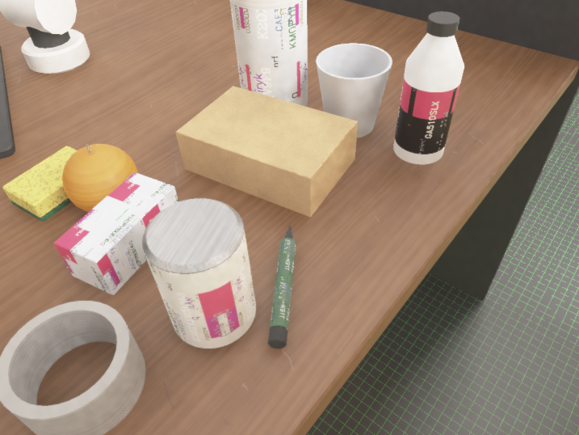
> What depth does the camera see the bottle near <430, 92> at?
48.7 cm.
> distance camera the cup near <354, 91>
53.5 cm.
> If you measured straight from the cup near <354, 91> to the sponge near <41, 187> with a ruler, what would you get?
36.2 cm.
